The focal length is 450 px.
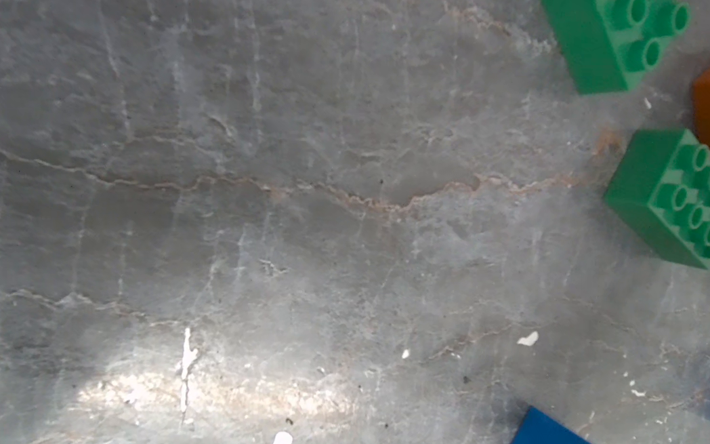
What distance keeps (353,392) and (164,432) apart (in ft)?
0.217

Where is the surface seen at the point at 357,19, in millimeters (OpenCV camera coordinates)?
(0, -54, 140)

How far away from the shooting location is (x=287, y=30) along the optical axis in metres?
0.130

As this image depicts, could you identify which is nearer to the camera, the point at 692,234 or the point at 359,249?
the point at 359,249

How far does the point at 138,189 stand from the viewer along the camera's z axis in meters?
0.116

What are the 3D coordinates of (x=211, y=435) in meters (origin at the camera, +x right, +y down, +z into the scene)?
(-0.047, 0.064, 0.136)

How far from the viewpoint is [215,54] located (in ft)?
0.397

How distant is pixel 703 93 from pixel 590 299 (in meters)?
0.095

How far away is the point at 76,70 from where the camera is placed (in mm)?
106

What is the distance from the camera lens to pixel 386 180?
0.154 m

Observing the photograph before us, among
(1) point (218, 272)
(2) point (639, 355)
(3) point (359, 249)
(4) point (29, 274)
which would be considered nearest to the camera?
(4) point (29, 274)

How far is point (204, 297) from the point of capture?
0.129m

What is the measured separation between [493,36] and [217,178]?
0.103m

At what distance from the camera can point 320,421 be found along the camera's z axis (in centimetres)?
15.6

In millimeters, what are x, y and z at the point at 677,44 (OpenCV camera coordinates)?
(132, -67, 213)

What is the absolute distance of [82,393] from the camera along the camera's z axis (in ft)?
0.379

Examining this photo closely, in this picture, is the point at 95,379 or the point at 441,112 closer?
the point at 95,379

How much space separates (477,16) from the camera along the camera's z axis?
0.160 m

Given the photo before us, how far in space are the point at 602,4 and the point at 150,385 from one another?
7.02 inches

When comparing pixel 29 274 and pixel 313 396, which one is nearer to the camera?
pixel 29 274

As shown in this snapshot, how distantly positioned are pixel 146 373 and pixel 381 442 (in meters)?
0.094

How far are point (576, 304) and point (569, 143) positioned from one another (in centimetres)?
6.9

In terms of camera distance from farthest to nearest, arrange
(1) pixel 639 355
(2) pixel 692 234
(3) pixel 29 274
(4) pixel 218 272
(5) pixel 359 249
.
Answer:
(1) pixel 639 355
(2) pixel 692 234
(5) pixel 359 249
(4) pixel 218 272
(3) pixel 29 274
